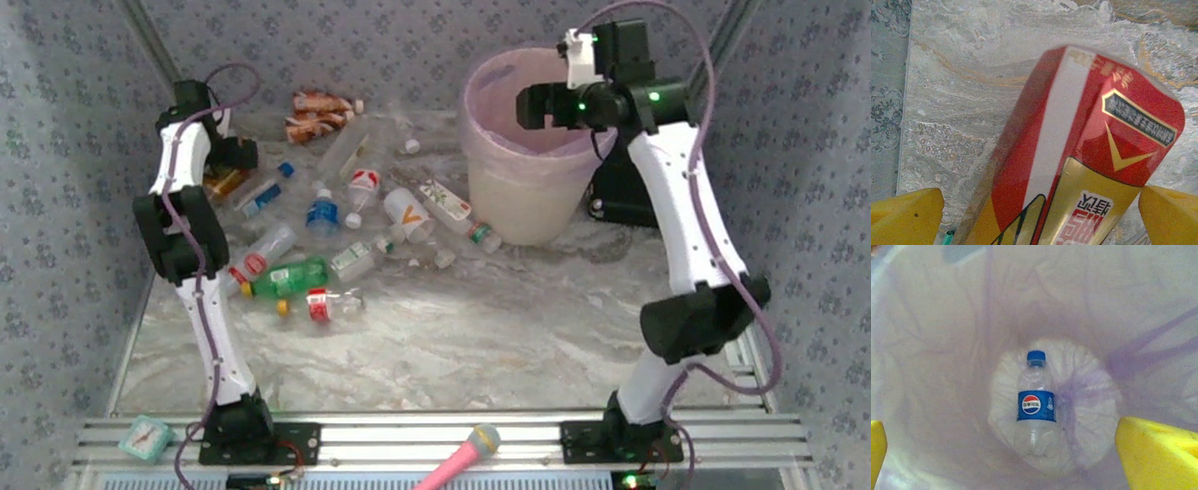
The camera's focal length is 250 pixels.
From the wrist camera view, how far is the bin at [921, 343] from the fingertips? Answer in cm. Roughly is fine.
16 centimeters
